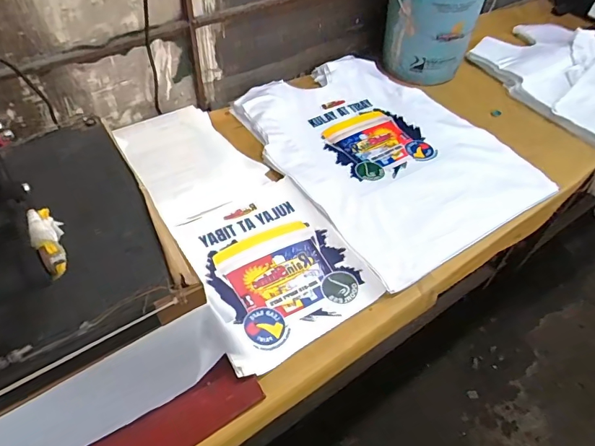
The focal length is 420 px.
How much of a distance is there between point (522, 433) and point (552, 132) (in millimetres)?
948

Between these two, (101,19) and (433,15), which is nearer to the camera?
(101,19)

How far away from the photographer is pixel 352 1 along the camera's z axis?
1.304m

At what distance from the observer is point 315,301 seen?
0.813 meters

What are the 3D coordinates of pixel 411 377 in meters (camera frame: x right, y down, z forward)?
(0.384, 0.517, 1.424)

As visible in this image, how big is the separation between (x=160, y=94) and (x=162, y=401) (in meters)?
0.764

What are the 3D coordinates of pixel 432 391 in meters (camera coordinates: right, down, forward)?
(0.452, 0.566, 1.425)

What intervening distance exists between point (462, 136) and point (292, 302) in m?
0.673

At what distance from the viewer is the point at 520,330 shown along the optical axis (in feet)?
5.108

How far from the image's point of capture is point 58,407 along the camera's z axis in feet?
2.077

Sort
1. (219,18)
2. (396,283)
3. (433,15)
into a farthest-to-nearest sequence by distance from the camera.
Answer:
(433,15)
(219,18)
(396,283)

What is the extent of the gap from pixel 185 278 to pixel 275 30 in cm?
95.5

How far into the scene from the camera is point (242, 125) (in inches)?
45.12

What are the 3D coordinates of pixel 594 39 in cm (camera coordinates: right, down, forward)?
(101.3, -62.6, 144.8)

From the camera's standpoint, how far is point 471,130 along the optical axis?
1133 mm

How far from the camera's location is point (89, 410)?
65.0 cm

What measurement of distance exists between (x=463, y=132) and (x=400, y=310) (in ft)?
1.890

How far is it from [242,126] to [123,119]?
0.305m

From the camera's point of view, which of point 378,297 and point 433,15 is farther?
point 433,15

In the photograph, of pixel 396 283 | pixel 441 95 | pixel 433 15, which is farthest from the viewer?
pixel 441 95

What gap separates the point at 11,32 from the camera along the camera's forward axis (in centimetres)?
82.6

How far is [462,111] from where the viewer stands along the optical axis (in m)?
1.361

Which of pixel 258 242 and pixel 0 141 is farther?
pixel 258 242
